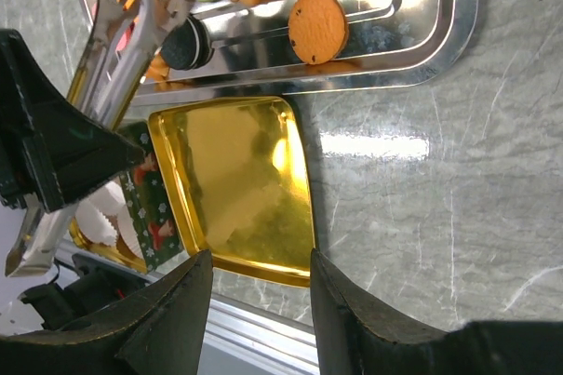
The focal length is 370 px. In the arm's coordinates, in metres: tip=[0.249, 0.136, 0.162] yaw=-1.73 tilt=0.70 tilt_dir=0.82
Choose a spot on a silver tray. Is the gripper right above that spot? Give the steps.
Silver tray: at (407, 38)
Where the gripper would land: (390, 153)
Gap right in the picture ≈ 0.000 m
Gap up in the picture ≈ 0.074 m
Picture right, in the arm's axes = (cos(yaw), sin(yaw)) = (cos(-1.73), sin(-1.73)) = (-0.159, -0.987)
Picture up, in the arm's axes = (-sin(yaw), cos(yaw)) = (0.987, -0.159)
Move = gap right × picture right + gap up × picture up = 0.000 × (-0.159, -0.987) + 0.074 × (0.987, -0.159) = (0.073, -0.012) m
Goal = tip + move = (0.249, 0.136) + (0.073, -0.012) = (0.322, 0.124) m
Distance to move = √(0.073² + (-0.012)²) = 0.074 m
Lined up (within 0.02 m)? 0.074 ≥ 0.02, so no
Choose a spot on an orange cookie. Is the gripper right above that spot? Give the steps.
Orange cookie: at (317, 25)
Where the gripper would land: (390, 153)
Gap right in the picture ≈ -0.057 m
Gap up in the picture ≈ 0.080 m
Picture right, in the arm's axes = (cos(yaw), sin(yaw)) = (cos(-1.73), sin(-1.73)) = (-0.159, -0.987)
Picture up, in the arm's axes = (-sin(yaw), cos(yaw)) = (0.987, -0.159)
Move = gap right × picture right + gap up × picture up = -0.057 × (-0.159, -0.987) + 0.080 × (0.987, -0.159) = (0.088, 0.044) m
Goal = tip + move = (0.249, 0.136) + (0.088, 0.044) = (0.337, 0.180) m
Distance to move = √(0.088² + 0.044²) = 0.098 m
Lined up (within 0.02 m)? 0.098 ≥ 0.02, so no
